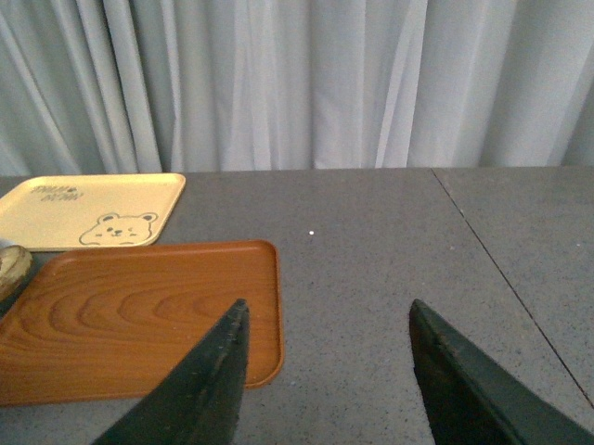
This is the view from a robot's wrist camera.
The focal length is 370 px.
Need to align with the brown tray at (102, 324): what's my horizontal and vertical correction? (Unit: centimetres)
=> Move 22.5 cm to the left and 22.9 cm down.
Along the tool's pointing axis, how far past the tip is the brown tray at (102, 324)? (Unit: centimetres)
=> About 22.2 cm.
